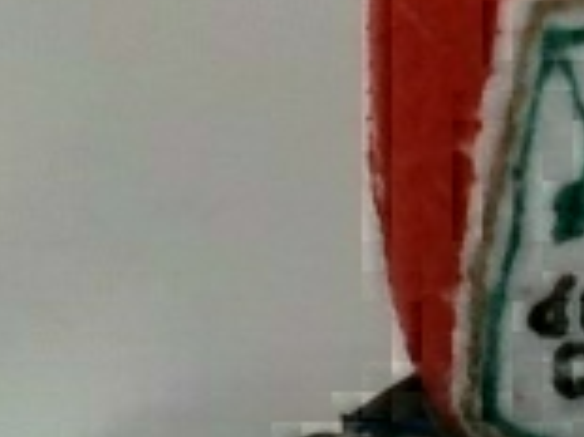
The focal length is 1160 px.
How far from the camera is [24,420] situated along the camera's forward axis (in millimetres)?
233

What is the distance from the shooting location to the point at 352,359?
0.729 ft

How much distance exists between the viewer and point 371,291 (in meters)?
0.222

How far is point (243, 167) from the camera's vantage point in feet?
0.747

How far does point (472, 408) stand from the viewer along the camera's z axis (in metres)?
0.142

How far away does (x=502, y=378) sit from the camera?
141 mm

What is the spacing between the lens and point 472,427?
0.142 m

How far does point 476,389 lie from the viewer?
14.3 centimetres
